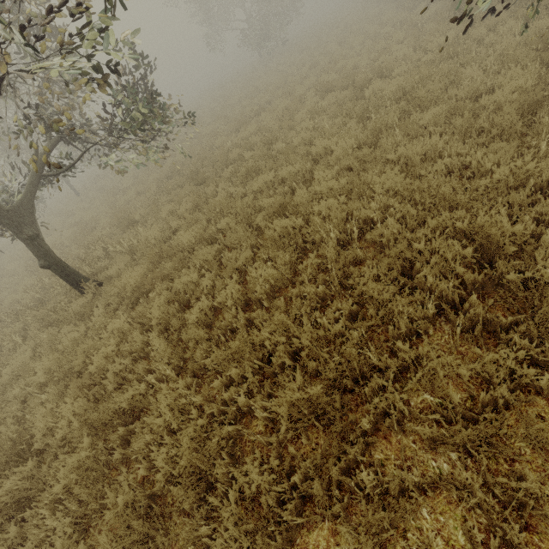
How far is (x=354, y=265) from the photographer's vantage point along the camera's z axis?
4379 millimetres

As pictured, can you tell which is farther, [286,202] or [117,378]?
[286,202]

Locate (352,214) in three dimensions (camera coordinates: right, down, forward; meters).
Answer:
(1.38, -1.06, 4.88)

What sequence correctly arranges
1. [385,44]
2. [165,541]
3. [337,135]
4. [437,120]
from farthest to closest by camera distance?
[385,44]
[337,135]
[437,120]
[165,541]

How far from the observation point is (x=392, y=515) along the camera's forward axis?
2.05m

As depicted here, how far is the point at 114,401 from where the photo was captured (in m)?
4.24

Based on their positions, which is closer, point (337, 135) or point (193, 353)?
point (193, 353)

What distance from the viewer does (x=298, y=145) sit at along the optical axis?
8078mm

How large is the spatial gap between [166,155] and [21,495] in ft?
27.7

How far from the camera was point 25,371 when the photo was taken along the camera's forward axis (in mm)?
6027

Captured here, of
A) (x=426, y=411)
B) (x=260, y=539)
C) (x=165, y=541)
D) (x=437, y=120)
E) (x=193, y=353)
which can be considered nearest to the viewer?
(x=260, y=539)

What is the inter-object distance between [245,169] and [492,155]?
19.2 ft

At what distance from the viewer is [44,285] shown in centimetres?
944

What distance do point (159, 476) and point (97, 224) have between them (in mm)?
12946

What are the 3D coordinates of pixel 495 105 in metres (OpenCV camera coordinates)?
(3.89, -2.96, 4.83)

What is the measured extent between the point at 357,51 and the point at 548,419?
51.9 feet

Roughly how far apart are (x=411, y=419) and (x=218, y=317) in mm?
3377

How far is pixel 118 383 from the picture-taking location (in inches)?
186

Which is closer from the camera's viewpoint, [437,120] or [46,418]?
[46,418]

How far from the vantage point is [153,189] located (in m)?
11.7

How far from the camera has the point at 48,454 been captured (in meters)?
4.25

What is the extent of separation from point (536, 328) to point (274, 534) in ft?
9.86
